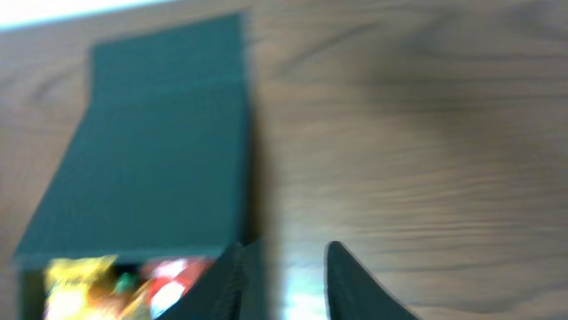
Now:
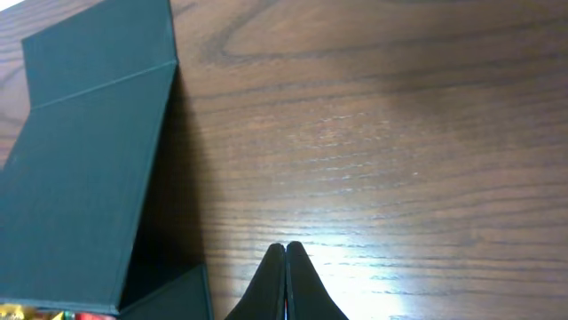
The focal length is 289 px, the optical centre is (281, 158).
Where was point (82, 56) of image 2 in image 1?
[155, 64]
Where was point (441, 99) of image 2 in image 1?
[442, 117]
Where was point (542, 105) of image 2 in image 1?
[499, 124]
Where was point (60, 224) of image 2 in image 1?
[154, 192]
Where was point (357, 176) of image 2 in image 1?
[387, 165]
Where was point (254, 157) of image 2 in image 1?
[309, 151]
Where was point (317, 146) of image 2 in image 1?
[359, 144]
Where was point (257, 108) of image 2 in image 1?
[314, 116]
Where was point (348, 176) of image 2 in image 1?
[381, 165]
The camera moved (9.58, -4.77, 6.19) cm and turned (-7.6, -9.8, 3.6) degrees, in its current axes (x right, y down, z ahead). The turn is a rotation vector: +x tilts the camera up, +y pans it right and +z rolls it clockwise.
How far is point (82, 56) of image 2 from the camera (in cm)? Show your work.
Same point in image 1: (155, 64)
Lens distortion: small
Without the rotation = (155, 64) rotated by (7.6, 9.8, -3.6) degrees = (199, 33)
Shift in x = 199 - 82 = 117 px
Pixels from centre = 199 - 281 = -82 px
Depth = (focal length × move right - pixels from centre × move ahead) / shift = (289 × 9.58 - (-82) × 6.19) / 117 = (2768.62 - (-507.58)) / 117 = 3276.2 / 117 = 28.0 cm
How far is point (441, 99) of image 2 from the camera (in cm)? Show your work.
Same point in image 1: (442, 117)
Lens distortion: small
Without the rotation = (442, 117) rotated by (7.6, 9.8, -3.6) degrees = (517, 56)
Shift in x = 517 - 441 = 76 px
Pixels from centre = 517 - 281 = 236 px
Depth = (focal length × move right - pixels from centre × move ahead) / shift = (289 × 9.58 - 236 × 6.19) / 76 = (2768.62 - 1460.84) / 76 = 1307.78 / 76 = 17.2 cm
